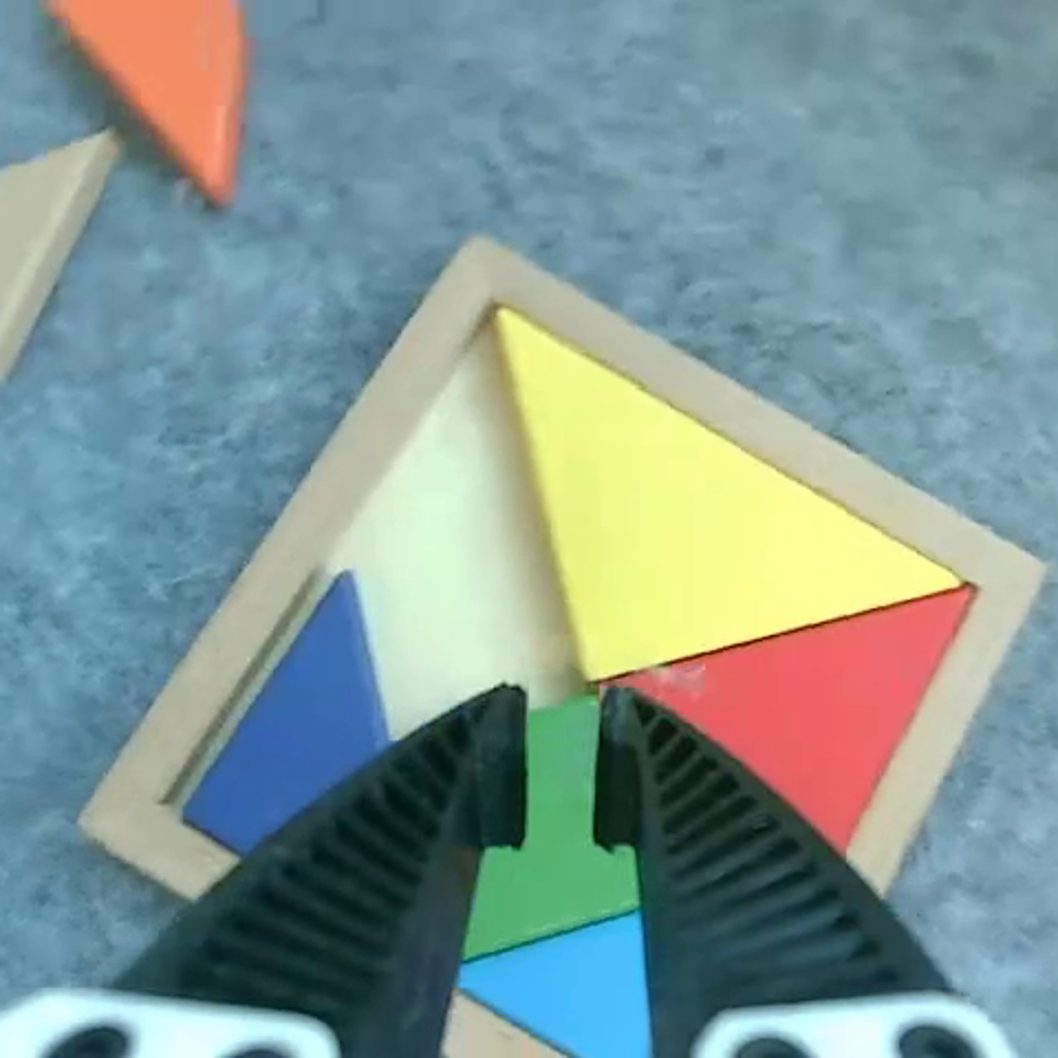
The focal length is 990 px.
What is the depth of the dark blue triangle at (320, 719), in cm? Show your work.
True size ≈ 3.9 cm
Endpoints: (234, 847), (369, 648)
Size in pixels = sqrt((369 - 234)^2 + (847 - 648)^2) = 240 px
Distance from the camera = focal length * true size / size in pixels = 990 * 3.9 / 240 = 16.1 cm
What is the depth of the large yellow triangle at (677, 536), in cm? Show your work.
True size ≈ 5.0 cm
Endpoints: (595, 678), (732, 444)
Size in pixels = sqrt((732 - 595)^2 + (678 - 444)^2) = 271 px
Distance from the camera = focal length * true size / size in pixels = 990 * 5.0 / 271 = 18.3 cm
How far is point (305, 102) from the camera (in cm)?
19.9
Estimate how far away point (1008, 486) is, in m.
0.196
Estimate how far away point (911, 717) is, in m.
0.177
